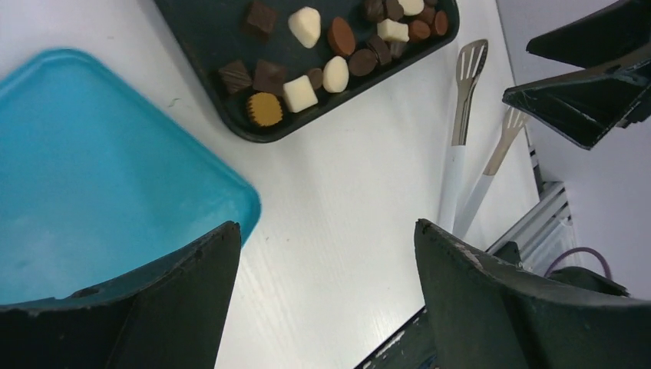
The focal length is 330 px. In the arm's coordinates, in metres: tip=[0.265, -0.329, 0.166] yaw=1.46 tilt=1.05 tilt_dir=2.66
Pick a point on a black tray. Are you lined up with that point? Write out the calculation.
Black tray: pixel (204, 21)
Where the gripper would land if lowered straight down: (229, 217)
Error right in the picture ~ -0.024 m
Error up in the picture ~ 0.160 m
Picture right, in the arm's axes = (cos(yaw), sin(yaw)) = (cos(1.46), sin(1.46)) = (0.111, 0.994)
Picture up, in the arm's axes = (-sin(yaw), cos(yaw)) = (-0.994, 0.111)
Move = error right * picture right + error up * picture up = -0.024 * (0.111, 0.994) + 0.160 * (-0.994, 0.111) = (-0.162, -0.006) m
New position = tip + move = (0.265, -0.329) + (-0.162, -0.006) = (0.103, -0.335) m
Length of the move = sqrt((-0.162)**2 + (-0.006)**2) = 0.162 m
Lined up (within 0.02 m)? 0.162 >= 0.02, so no
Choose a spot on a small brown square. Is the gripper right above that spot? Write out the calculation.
Small brown square: pixel (261, 17)
Where the gripper would land if lowered straight down: (229, 217)
Error right in the picture ~ 0.019 m
Error up in the picture ~ 0.170 m
Picture right, in the arm's axes = (cos(yaw), sin(yaw)) = (cos(1.46), sin(1.46)) = (0.111, 0.994)
Picture up, in the arm's axes = (-sin(yaw), cos(yaw)) = (-0.994, 0.111)
Move = error right * picture right + error up * picture up = 0.019 * (0.111, 0.994) + 0.170 * (-0.994, 0.111) = (-0.167, 0.038) m
New position = tip + move = (0.265, -0.329) + (-0.167, 0.038) = (0.098, -0.291) m
Length of the move = sqrt((-0.167)**2 + 0.038**2) = 0.171 m
Lined up (within 0.02 m)? 0.171 >= 0.02, so no
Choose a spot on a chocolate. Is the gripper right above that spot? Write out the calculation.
Chocolate: pixel (233, 73)
Where the gripper would land if lowered straight down: (229, 217)
Error right in the picture ~ -0.003 m
Error up in the picture ~ 0.116 m
Picture right, in the arm's axes = (cos(yaw), sin(yaw)) = (cos(1.46), sin(1.46)) = (0.111, 0.994)
Picture up, in the arm's axes = (-sin(yaw), cos(yaw)) = (-0.994, 0.111)
Move = error right * picture right + error up * picture up = -0.003 * (0.111, 0.994) + 0.116 * (-0.994, 0.111) = (-0.116, 0.010) m
New position = tip + move = (0.265, -0.329) + (-0.116, 0.010) = (0.149, -0.319) m
Length of the move = sqrt((-0.116)**2 + 0.010**2) = 0.116 m
Lined up (within 0.02 m)? 0.116 >= 0.02, so no
